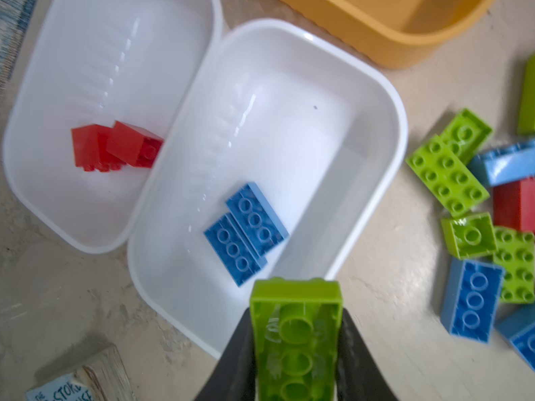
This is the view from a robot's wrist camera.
<question>To set a block down between the blue brick @ (473, 289) and the small lime green lego @ (296, 309) in the image, which side of the small lime green lego @ (296, 309) should it go on, left or right?</question>
<answer>Right.</answer>
<question>Tapping the small lime green lego @ (296, 309) on its left side as the camera sees it: will that move the small lime green lego @ (296, 309) away from the blue brick @ (473, 289)?</question>
<answer>No.</answer>
